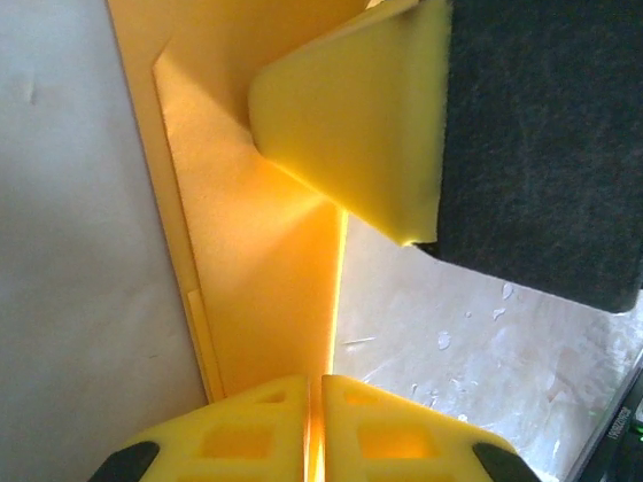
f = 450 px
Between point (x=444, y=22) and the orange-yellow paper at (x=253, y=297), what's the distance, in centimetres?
~6.0 centimetres
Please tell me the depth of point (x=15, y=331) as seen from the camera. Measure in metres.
~0.063 metres
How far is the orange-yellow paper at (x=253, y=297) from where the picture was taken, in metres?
~0.091 metres
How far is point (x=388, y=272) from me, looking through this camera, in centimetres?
~12.4 centimetres
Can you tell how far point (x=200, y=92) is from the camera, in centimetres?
~7.8 centimetres
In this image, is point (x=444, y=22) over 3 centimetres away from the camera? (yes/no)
Yes
